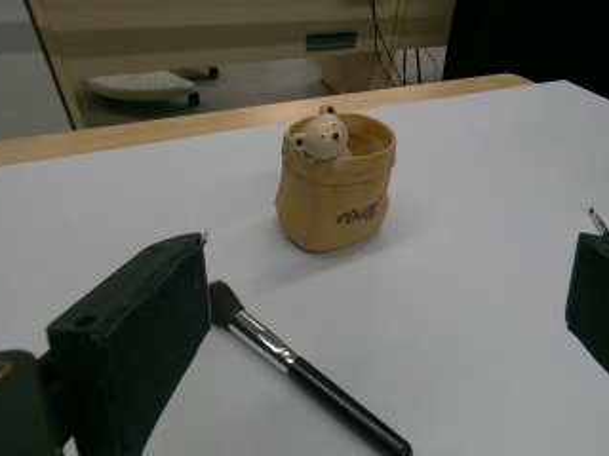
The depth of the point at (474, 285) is 11.0 inches.
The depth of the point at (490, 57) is 56.6 inches.
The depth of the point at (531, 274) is 11.3 inches.
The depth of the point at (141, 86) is 70.7 inches.
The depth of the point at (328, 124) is 9.5 inches.
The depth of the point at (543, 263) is 11.7 inches.
